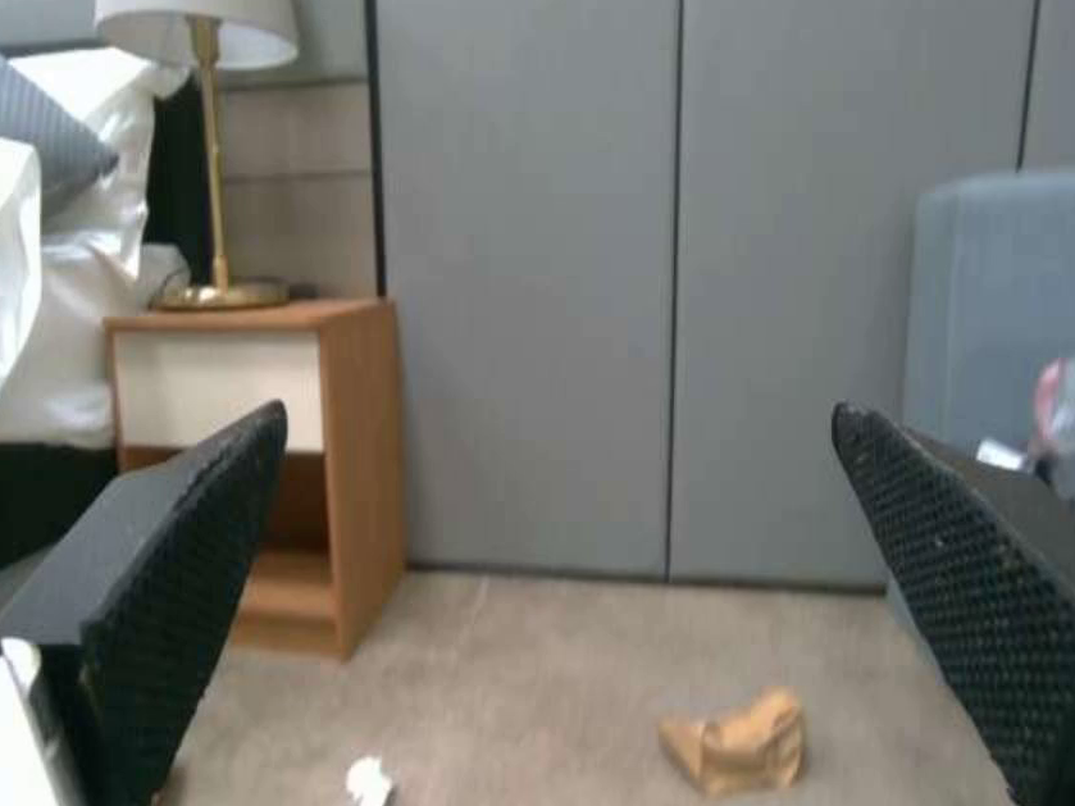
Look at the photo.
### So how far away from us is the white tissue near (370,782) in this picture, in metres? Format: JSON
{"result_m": 0.767}

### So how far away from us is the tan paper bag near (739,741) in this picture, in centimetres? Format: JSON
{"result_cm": 76.9}

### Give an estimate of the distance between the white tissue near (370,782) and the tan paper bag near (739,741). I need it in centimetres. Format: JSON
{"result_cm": 45.9}

